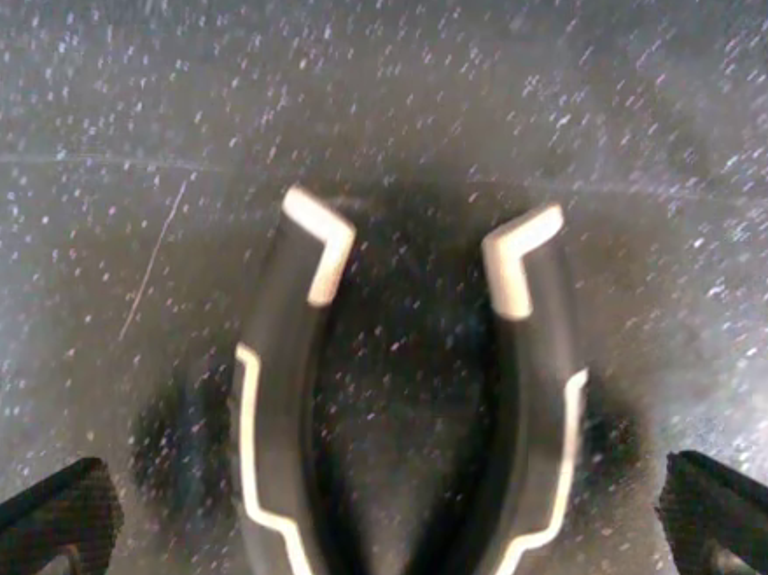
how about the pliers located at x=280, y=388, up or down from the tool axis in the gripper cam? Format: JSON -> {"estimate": "up"}
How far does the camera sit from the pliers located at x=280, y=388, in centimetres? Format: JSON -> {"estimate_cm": 8.9}
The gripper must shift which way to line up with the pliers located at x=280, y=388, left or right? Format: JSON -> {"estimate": "left"}
